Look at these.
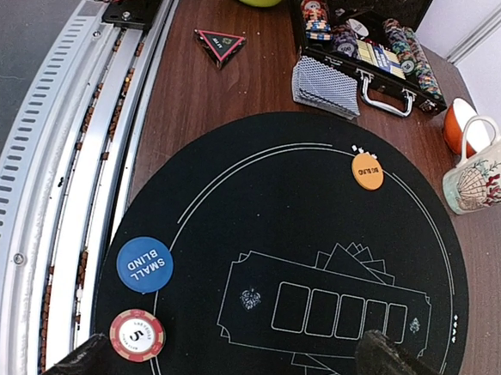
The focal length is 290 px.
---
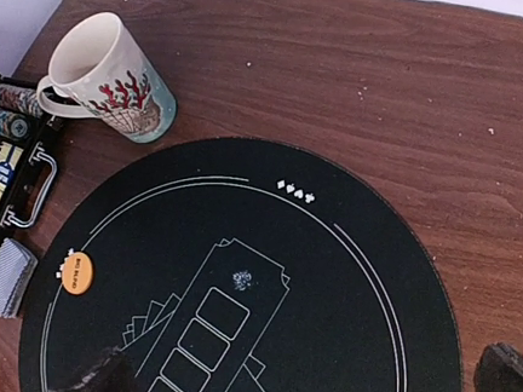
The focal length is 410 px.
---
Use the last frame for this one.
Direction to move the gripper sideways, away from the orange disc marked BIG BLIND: right.
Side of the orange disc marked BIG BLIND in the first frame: right.
